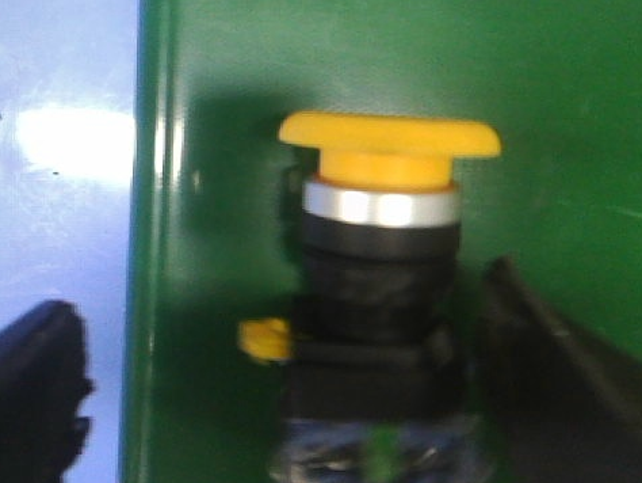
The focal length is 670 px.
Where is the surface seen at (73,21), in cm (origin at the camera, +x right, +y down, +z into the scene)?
(-7.3, -6.5, 19.1)

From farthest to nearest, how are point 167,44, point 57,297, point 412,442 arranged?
point 57,297
point 167,44
point 412,442

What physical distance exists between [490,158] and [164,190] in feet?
0.22

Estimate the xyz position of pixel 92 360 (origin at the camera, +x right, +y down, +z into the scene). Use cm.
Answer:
(-7.0, 3.6, 20.6)

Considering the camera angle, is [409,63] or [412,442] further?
[409,63]

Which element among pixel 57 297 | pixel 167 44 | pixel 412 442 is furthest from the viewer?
pixel 57 297

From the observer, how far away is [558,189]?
0.14 m

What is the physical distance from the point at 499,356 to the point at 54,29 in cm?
15.3

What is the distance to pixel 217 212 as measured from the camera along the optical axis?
13.8 cm

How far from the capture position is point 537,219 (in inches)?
5.65

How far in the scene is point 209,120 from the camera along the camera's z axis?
5.31 inches

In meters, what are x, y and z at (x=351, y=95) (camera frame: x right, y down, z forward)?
(0.006, -0.030, 0.137)

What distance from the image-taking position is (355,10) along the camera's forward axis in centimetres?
13.4

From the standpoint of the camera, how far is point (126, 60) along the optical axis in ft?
0.64

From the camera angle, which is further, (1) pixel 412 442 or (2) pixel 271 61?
(2) pixel 271 61

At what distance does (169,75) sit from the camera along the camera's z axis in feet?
0.44

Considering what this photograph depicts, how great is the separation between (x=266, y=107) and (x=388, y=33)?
0.03 m

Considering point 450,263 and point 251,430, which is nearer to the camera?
point 450,263

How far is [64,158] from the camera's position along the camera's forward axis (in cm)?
19.7

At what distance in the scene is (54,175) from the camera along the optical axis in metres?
0.20

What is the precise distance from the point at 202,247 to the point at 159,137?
2.4cm

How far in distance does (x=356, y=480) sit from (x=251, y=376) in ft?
0.13

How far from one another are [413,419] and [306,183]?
44mm
